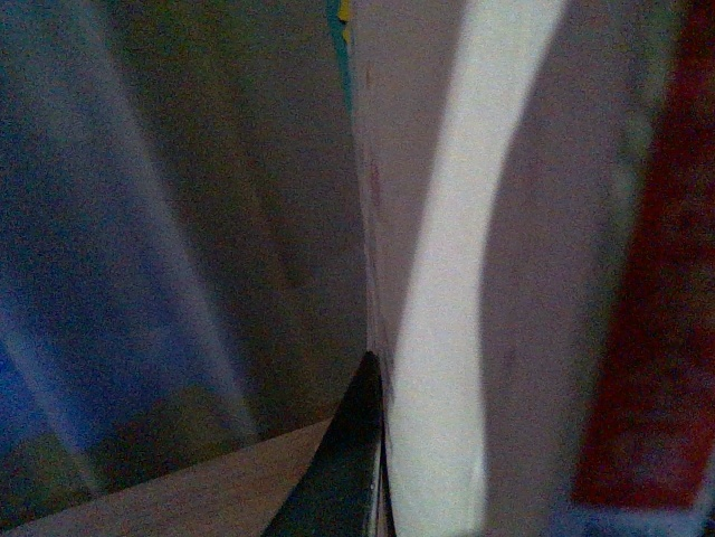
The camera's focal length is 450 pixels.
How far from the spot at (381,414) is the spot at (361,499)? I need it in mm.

16 mm.

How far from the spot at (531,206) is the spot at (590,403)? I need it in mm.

30 mm.

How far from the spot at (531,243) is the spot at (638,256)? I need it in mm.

13 mm.

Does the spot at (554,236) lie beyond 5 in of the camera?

No.

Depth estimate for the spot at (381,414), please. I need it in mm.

75 mm.

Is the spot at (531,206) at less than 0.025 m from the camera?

No.

